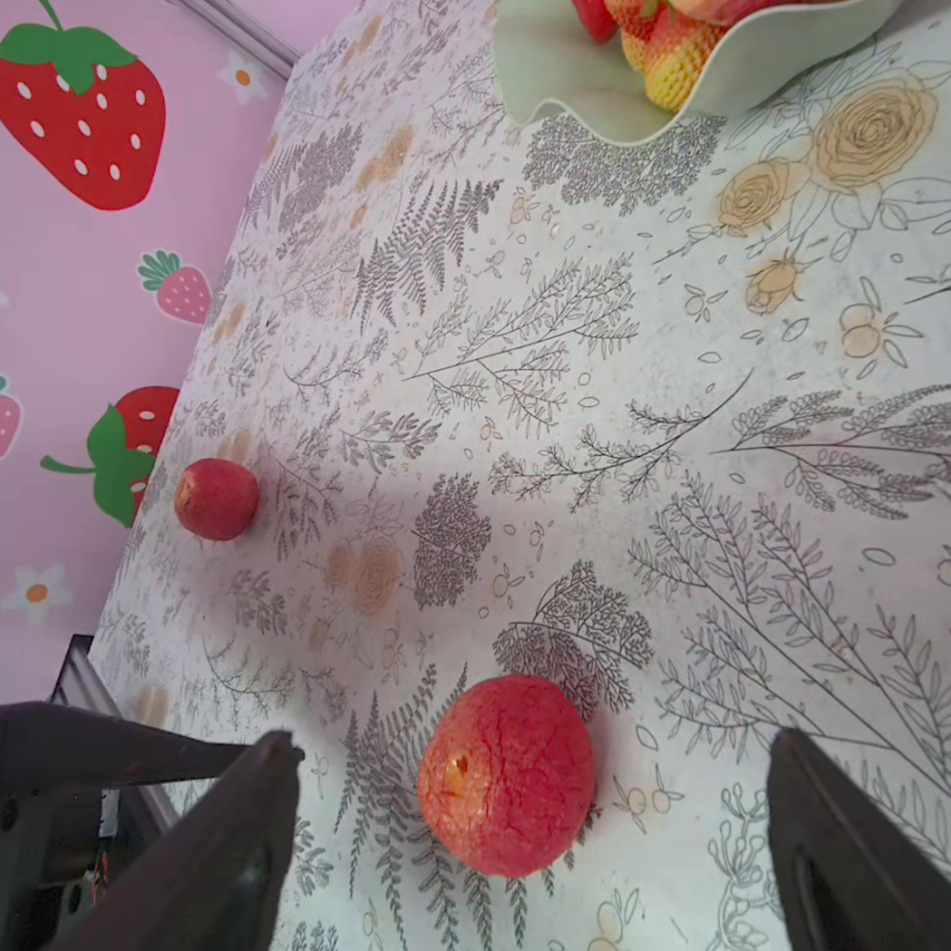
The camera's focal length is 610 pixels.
Is it correct to say that the rough red round fruit at column 509, row 768 sits nearer to the camera than the strawberry at column 73, row 96?
Answer:
Yes
Reading the picture downward from its upper edge, which comes last, the strawberry at column 73, row 96 or the rough red round fruit at column 509, row 768?
Answer:
The rough red round fruit
In the sentence 'the strawberry at column 73, row 96 is ___ than the rough red round fruit at column 509, row 768', which word makes the sentence true, smaller or bigger?
Answer:
Bigger
Which would take less wrapping paper to cover completely, the rough red round fruit at column 509, row 768 or the strawberry at column 73, row 96?
Answer:
The rough red round fruit
If someone viewed this photo upside down, would the rough red round fruit at column 509, row 768 look lower than the strawberry at column 73, row 96 to them?
Answer:
No
If the robot was trying to centre the strawberry at column 73, row 96, did its aim overshoot to the right?
Answer:
Yes
